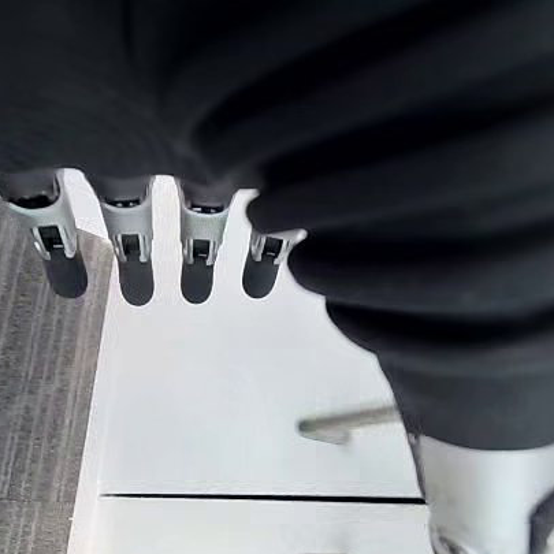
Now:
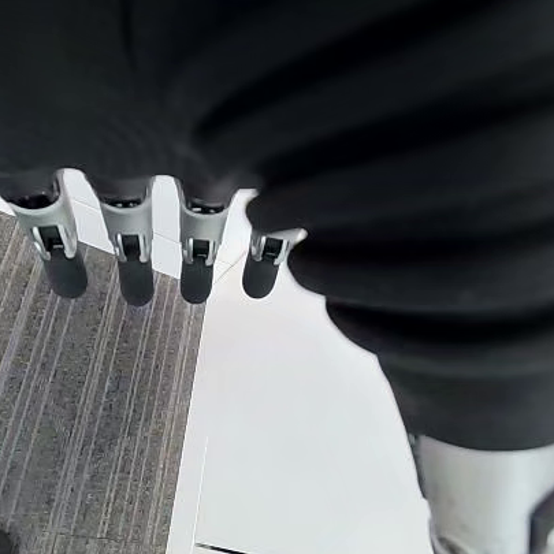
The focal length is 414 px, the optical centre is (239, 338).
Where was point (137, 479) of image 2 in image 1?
[40, 438]
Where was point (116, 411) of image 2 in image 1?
[14, 368]
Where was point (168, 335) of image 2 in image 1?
hidden
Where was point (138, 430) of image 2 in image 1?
[40, 388]
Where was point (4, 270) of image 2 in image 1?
out of view
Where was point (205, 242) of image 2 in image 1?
on the gripper
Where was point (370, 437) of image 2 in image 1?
[238, 359]
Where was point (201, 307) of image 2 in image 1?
[110, 261]
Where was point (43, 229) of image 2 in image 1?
on the gripper
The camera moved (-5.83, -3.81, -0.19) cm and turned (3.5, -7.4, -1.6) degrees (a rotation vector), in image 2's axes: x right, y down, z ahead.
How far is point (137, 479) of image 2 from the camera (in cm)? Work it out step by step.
In image 1: (40, 438)
Lens distortion: small
Corrected for the turn = (40, 438) rotated by (-3.5, 7.4, 1.6) degrees = (97, 455)
Shift in x = 97 - 137 = -40 px
Pixels from centre = 97 - 239 = -142 px
Depth = (focal length * move right - pixels from centre * move ahead) / shift = (414 * (-5.83) - (-142) * (-0.19)) / (-40) = (-2413.62 - 26.98) / (-40) = -2440.6 / (-40) = 61.0 cm
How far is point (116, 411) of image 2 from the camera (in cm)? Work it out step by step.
In image 1: (14, 368)
Lens distortion: small
Corrected for the turn = (14, 368) rotated by (-3.5, 7.4, 1.6) degrees = (77, 386)
Shift in x = 77 - 116 = -39 px
Pixels from centre = 77 - 239 = -162 px
Depth = (focal length * move right - pixels from centre * move ahead) / shift = (414 * (-5.83) - (-162) * (-0.19)) / (-39) = (-2413.62 - 30.78) / (-39) = -2444.4 / (-39) = 62.7 cm
